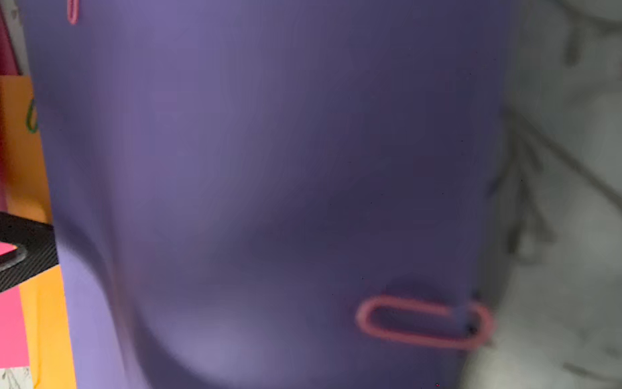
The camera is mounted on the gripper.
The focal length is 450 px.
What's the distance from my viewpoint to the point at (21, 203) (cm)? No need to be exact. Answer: The point at (21, 203) sits about 16 cm away.
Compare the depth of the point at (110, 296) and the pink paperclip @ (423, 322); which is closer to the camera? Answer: The pink paperclip @ (423, 322), by the look of it.
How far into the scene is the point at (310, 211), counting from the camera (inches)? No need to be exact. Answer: 4 in from the camera.
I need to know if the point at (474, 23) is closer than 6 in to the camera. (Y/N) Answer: Y
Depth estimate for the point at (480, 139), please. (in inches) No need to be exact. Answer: 3 in from the camera.
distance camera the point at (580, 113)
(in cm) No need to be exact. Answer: Maybe 8 cm.
